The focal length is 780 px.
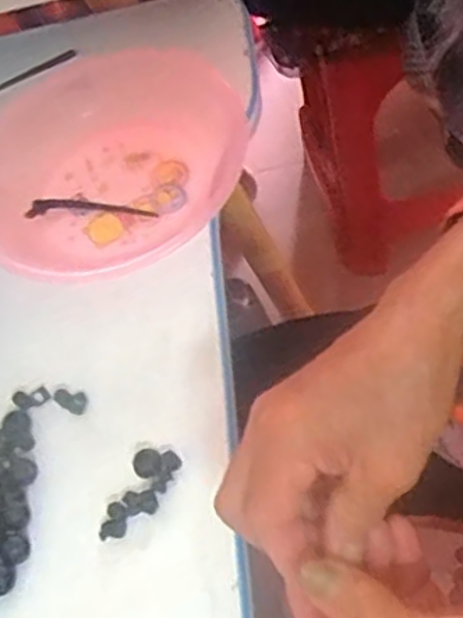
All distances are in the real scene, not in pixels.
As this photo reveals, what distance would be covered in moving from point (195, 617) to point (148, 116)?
346 mm

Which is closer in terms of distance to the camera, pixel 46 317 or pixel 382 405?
pixel 382 405

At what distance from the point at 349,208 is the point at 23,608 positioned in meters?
0.770

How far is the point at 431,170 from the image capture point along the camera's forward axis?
137.9cm

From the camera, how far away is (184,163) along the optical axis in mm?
552

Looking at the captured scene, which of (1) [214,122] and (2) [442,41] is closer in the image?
(1) [214,122]

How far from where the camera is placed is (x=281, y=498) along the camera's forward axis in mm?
310

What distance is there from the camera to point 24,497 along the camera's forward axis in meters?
0.443

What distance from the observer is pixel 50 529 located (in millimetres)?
432

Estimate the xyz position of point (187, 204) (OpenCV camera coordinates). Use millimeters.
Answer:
(-28, -70, 528)

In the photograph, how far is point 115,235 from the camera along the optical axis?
530 millimetres

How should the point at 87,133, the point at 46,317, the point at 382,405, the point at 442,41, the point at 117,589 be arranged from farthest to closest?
the point at 442,41 > the point at 87,133 > the point at 46,317 > the point at 117,589 > the point at 382,405

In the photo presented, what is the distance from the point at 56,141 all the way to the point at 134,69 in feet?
0.263

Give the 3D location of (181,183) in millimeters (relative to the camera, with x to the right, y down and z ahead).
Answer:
(-33, -87, 543)

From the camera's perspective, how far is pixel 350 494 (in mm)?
323

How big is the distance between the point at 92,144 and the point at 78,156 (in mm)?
13

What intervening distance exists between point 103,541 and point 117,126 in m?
0.298

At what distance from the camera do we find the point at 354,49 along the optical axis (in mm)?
886

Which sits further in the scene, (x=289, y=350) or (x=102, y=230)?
(x=289, y=350)

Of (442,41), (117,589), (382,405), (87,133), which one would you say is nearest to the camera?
(382,405)

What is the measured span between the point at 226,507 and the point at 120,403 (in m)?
0.137

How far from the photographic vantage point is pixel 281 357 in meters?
0.587

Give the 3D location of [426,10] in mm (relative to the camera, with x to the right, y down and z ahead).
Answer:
(195, -299, 757)
